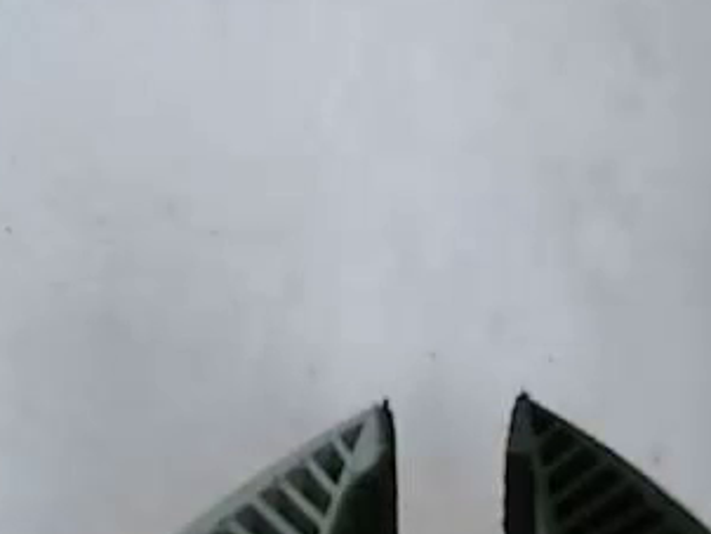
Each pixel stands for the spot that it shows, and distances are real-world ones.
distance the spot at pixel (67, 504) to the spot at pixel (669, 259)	125 mm
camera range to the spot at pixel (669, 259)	191 mm
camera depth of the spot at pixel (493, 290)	200 mm
